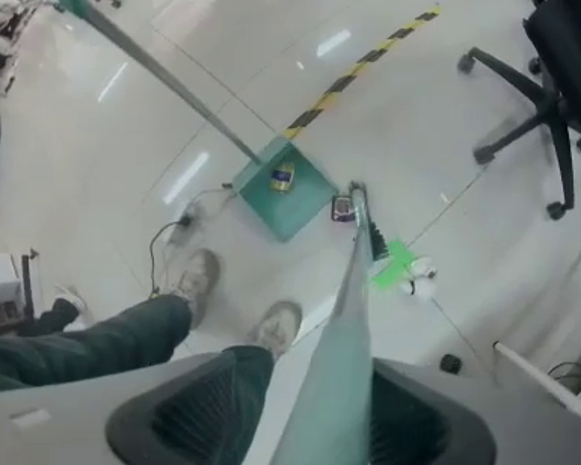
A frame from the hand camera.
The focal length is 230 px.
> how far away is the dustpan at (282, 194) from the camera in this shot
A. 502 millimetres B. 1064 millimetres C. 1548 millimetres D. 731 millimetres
D.
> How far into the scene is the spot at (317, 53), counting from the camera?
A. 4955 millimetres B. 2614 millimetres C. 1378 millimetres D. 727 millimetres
D.
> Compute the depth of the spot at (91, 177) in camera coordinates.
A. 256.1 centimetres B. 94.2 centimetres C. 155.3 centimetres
B.
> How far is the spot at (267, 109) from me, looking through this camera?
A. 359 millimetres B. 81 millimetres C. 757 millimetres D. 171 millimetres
C.
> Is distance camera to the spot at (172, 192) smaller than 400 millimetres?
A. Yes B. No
B.
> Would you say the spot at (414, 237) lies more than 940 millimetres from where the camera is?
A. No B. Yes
A.
